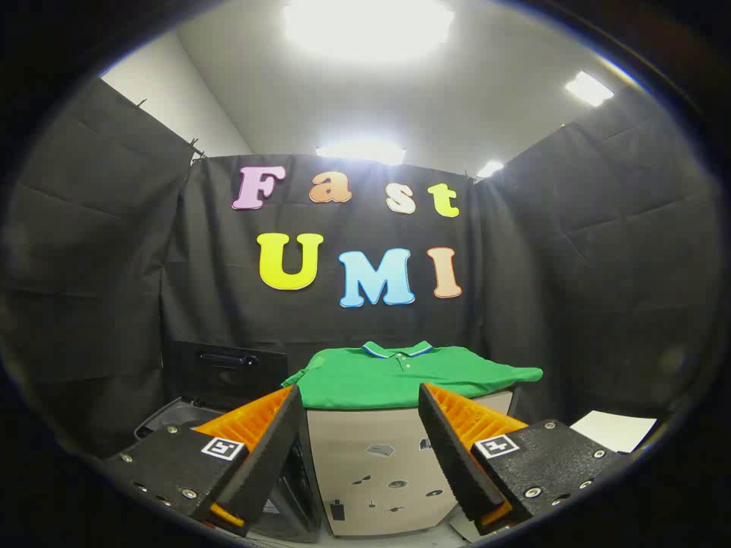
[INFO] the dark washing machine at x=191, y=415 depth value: 0.403 m
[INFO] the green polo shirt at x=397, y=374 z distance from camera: 0.415 m
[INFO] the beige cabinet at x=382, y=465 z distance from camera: 0.333 m
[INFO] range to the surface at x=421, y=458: 0.335 m
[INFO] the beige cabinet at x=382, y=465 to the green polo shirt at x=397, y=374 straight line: 0.221 m
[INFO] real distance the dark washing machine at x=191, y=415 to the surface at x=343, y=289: 0.875 m
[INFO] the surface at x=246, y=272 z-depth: 1.058 m
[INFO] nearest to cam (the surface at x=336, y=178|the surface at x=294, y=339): the surface at x=294, y=339
